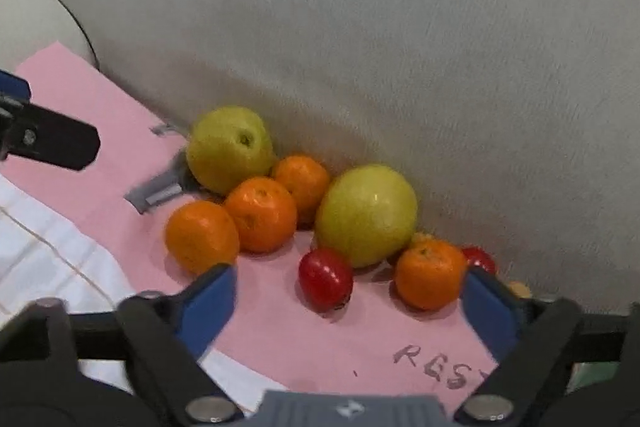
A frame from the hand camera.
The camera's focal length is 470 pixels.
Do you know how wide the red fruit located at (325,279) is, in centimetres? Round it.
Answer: 3
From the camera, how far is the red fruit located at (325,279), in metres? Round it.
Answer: 0.25
